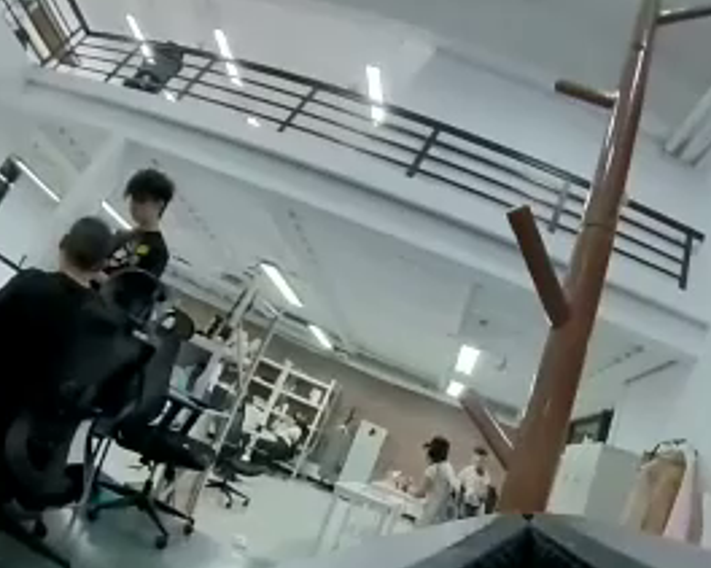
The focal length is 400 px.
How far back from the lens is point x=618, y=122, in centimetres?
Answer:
33.9 cm
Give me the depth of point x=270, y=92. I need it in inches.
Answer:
162.5 in
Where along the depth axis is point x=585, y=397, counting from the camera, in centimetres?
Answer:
395.8 cm
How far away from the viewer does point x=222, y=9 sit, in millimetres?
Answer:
5053 mm
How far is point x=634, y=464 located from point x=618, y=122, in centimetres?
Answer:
320.4 cm
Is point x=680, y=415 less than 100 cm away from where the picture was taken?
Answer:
No
